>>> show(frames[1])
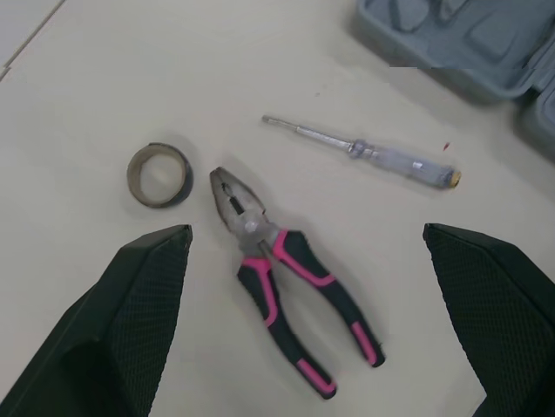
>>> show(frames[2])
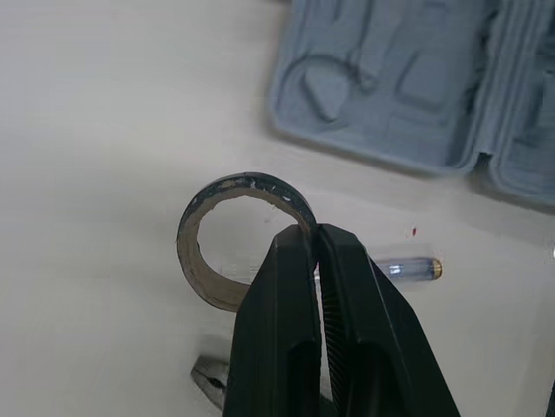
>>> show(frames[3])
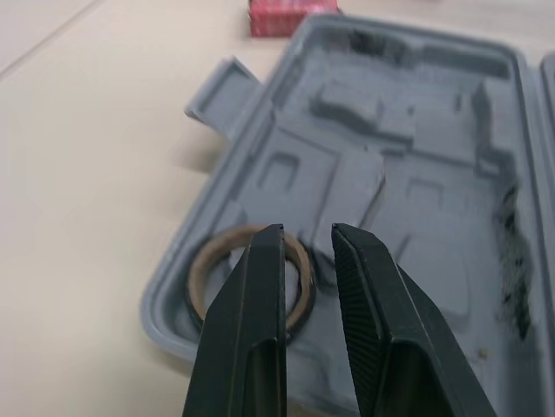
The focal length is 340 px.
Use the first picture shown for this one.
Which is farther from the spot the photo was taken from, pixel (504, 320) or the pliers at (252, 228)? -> The pliers at (252, 228) is further away.
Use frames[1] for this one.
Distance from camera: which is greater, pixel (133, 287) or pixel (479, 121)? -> Probably pixel (479, 121).
